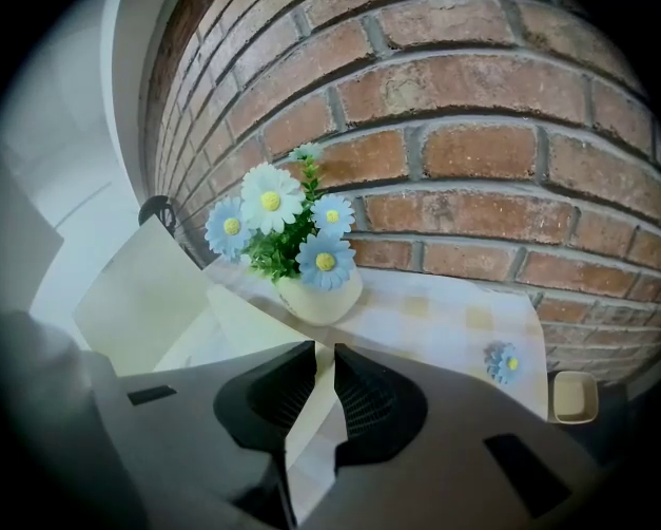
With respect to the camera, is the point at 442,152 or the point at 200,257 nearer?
the point at 442,152

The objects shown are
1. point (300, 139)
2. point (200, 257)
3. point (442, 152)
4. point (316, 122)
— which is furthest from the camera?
point (200, 257)

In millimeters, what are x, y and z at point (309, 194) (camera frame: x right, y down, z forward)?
(-22, -74, 159)

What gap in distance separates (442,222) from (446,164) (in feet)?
0.19

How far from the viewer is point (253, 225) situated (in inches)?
3.23

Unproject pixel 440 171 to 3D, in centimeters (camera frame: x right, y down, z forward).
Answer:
(10.1, -8.6, 11.8)

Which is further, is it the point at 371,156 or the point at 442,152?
the point at 371,156

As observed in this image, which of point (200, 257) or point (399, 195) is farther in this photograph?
point (200, 257)

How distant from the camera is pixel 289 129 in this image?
0.16 meters

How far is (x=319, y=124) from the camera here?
13.9 cm

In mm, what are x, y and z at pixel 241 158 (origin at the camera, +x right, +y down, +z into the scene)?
(-150, -180, 220)

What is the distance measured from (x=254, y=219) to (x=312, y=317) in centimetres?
13.2

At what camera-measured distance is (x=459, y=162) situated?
104mm

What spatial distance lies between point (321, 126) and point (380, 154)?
0.238 feet

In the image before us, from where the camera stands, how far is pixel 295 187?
78 mm

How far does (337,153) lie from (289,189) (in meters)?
0.12

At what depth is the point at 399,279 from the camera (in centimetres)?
20.6

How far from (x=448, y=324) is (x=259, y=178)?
20.6 cm

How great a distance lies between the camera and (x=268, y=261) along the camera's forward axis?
0.13m

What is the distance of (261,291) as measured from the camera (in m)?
0.28

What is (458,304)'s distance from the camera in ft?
0.49

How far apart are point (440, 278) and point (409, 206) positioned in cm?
10.2

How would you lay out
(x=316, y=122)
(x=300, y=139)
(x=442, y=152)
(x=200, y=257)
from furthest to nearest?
(x=200, y=257) > (x=300, y=139) > (x=316, y=122) > (x=442, y=152)
